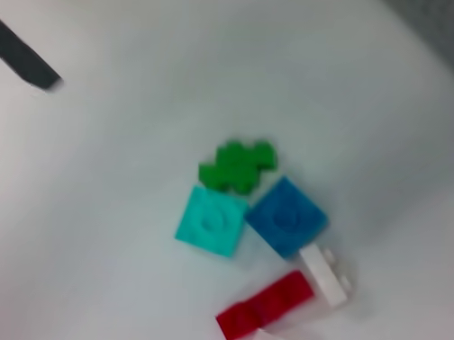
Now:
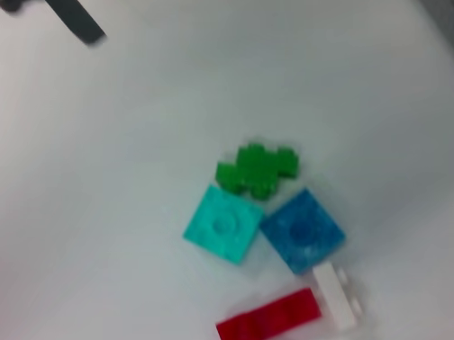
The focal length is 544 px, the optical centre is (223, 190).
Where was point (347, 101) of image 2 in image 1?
[314, 90]
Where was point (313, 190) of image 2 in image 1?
[291, 178]
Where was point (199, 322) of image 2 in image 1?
[200, 317]
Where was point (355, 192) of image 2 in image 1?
[332, 175]
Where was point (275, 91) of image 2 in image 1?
[246, 90]
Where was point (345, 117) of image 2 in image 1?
[315, 106]
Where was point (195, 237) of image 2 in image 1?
[187, 236]
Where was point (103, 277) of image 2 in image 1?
[104, 287]
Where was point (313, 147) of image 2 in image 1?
[287, 138]
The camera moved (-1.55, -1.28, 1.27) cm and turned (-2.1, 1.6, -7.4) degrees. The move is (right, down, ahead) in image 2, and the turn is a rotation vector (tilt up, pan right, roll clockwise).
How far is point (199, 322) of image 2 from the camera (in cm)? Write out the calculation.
Match in image 1: (200, 317)
Lens distortion: small
Corrected for the turn = (200, 317) rotated by (2.1, -1.6, 7.4) degrees = (170, 291)
Shift in y = 291 - 322 = -31 px
Pixels from centre = 291 - 190 = 101 px
Depth = (focal length · move down - pixels from centre · move ahead) / shift = (544 · (-1.28) - 101 · 1.27) / (-31) = (-696.32 - 128.27) / (-31) = -824.59 / (-31) = 26.6 cm
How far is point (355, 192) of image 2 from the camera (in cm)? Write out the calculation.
Match in image 1: (332, 175)
Lens distortion: small
Corrected for the turn = (332, 175) rotated by (2.1, -1.6, 7.4) degrees = (319, 168)
Shift in x = 319 - 355 = -36 px
Pixels from centre = 319 - 223 = 96 px
Depth = (focal length · move right - pixels from centre · move ahead) / shift = (544 · (-1.55) - 96 · 1.27) / (-36) = (-843.2 - 121.92) / (-36) = -965.12 / (-36) = 26.8 cm
